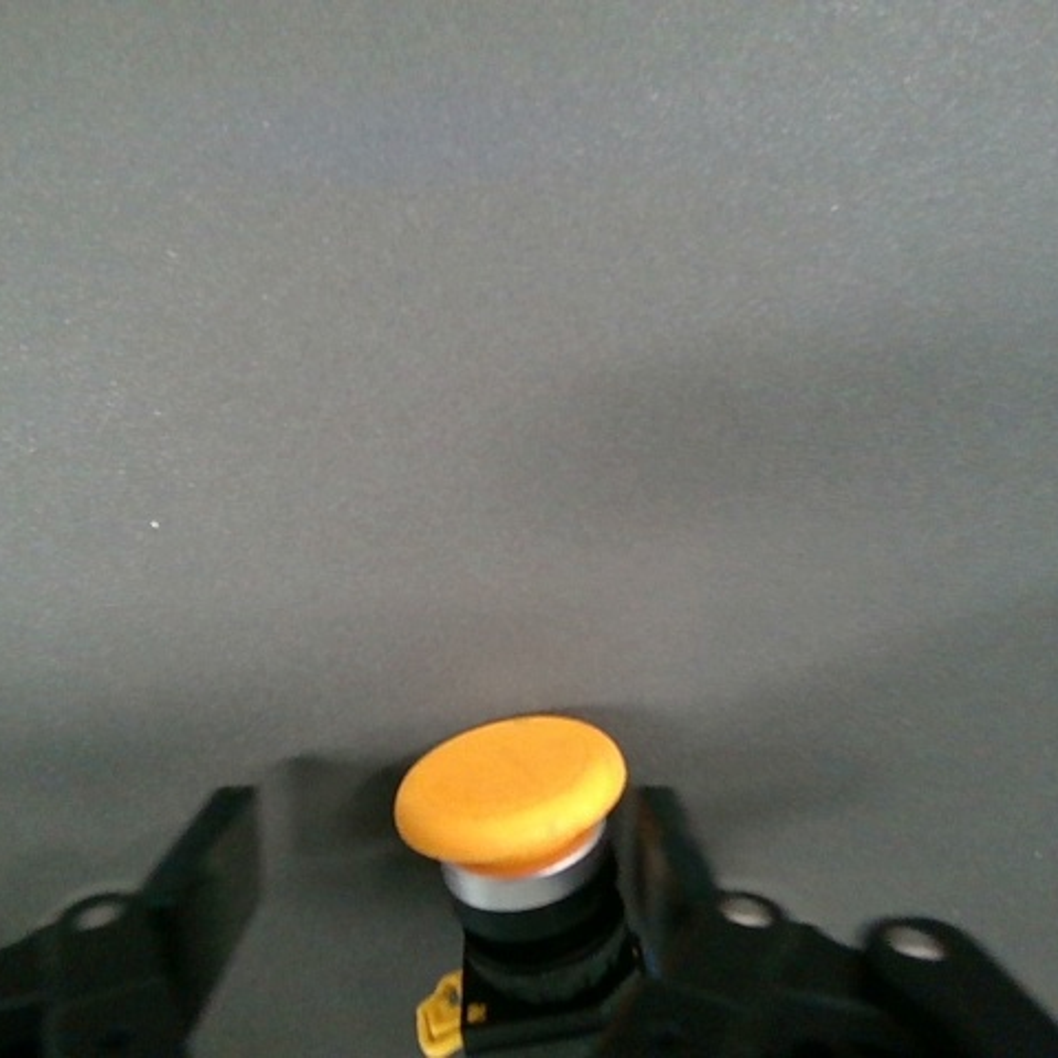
<question>Before the grasp: does the yellow button at (505, 799) fit within a 2 centimetres grip aperture? Return JSON.</question>
<answer>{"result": false}</answer>
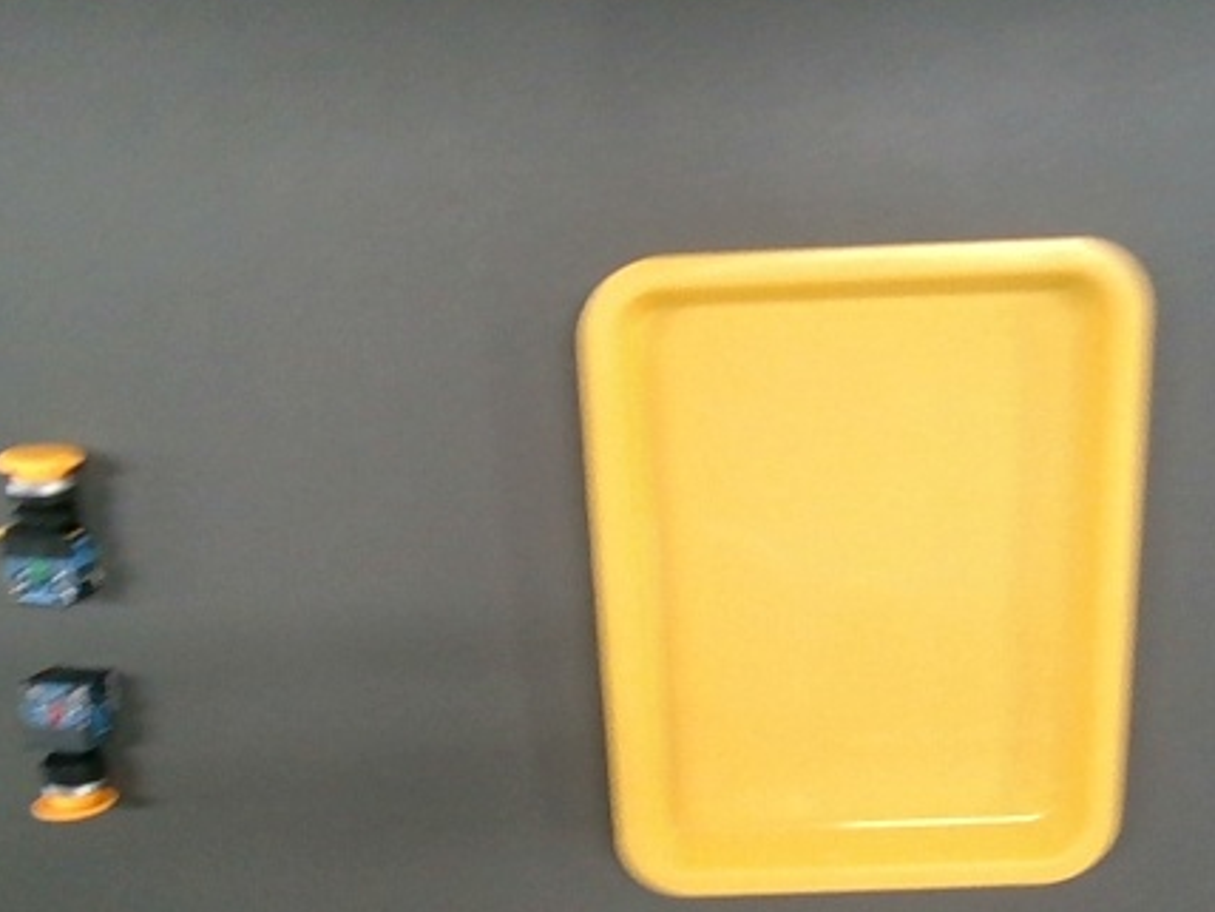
<question>Before the grasp: does the yellow tray fit within a 40 centimetres grip aperture? Return JSON.</question>
<answer>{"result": true}</answer>
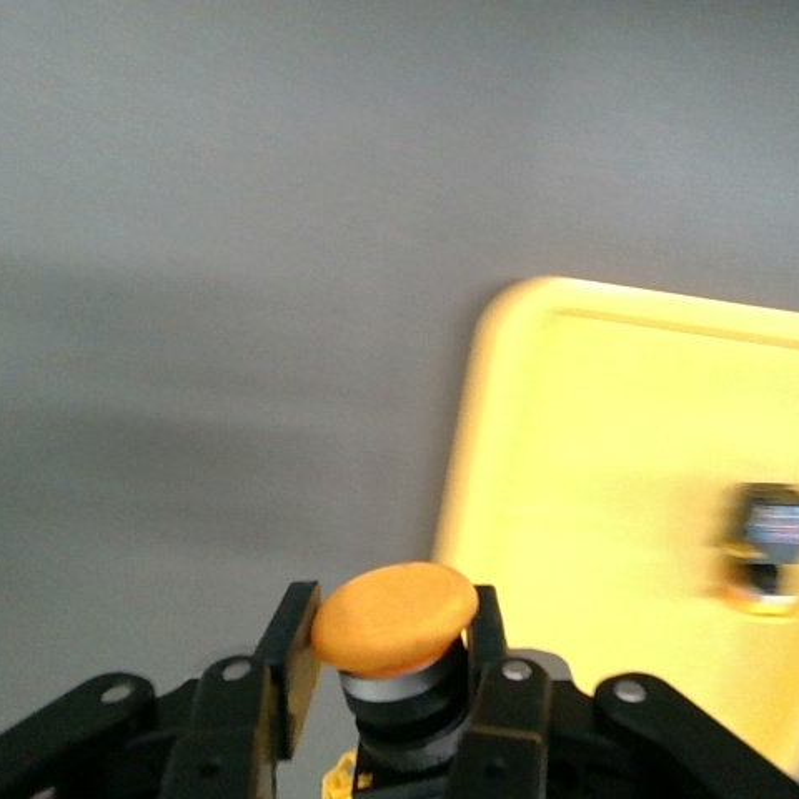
<question>Before the grasp: does the orange-yellow cap at (400, 615) fit within a 5 centimetres grip aperture? Return JSON.</question>
<answer>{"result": true}</answer>
